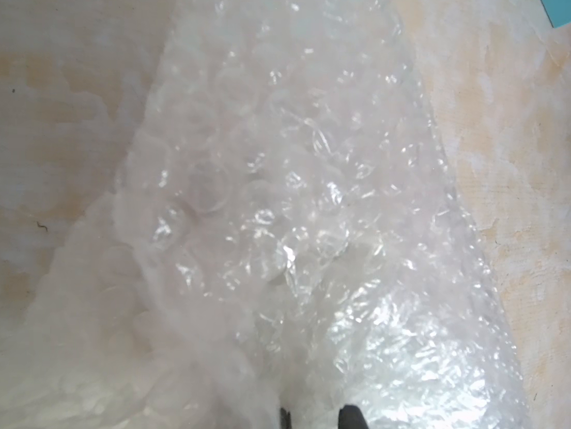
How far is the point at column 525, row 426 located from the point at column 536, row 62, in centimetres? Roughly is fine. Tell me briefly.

31 cm or so.

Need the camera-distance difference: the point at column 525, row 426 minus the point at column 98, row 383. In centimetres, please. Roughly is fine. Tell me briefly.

Just about 15 cm.

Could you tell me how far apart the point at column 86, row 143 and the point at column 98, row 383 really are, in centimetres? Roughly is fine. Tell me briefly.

That's roughly 9 cm.

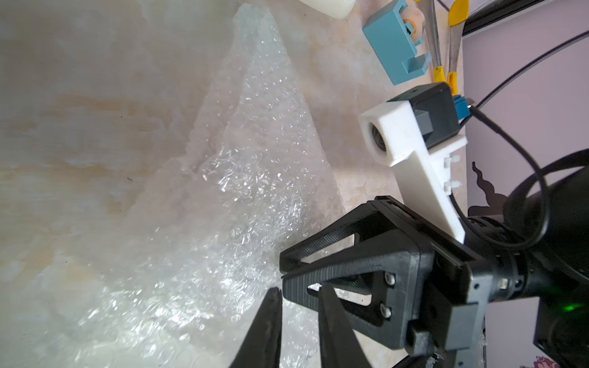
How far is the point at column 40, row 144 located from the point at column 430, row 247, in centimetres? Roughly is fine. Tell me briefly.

26 cm or so.

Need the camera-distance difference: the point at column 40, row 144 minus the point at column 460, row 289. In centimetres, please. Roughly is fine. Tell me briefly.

Just about 4 cm.

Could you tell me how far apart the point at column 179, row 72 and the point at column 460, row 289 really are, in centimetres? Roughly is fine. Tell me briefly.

That's roughly 26 cm.

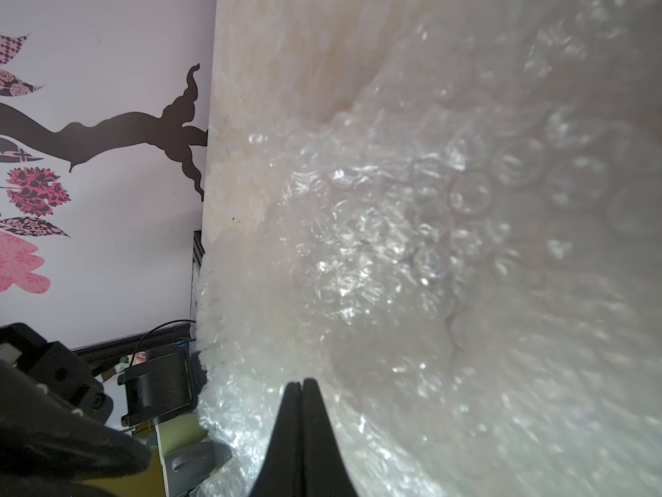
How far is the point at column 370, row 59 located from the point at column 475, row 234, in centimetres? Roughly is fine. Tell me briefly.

13 cm or so.

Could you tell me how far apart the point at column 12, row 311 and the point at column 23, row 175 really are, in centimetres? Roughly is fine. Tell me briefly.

That's roughly 28 cm.

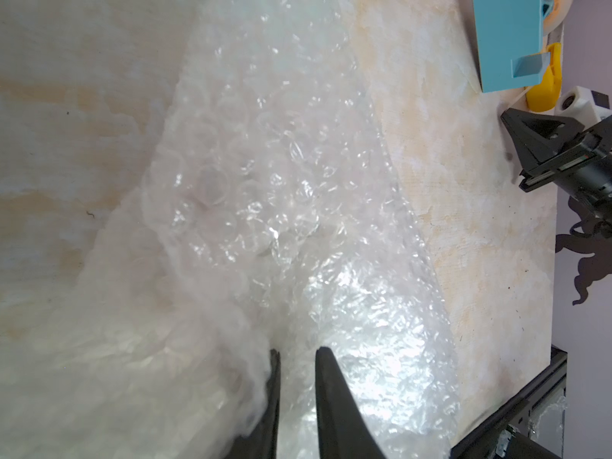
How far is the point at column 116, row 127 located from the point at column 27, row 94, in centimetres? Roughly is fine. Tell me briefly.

4 cm or so.

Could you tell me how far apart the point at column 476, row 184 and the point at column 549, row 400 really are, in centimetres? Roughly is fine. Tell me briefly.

That's roughly 48 cm.

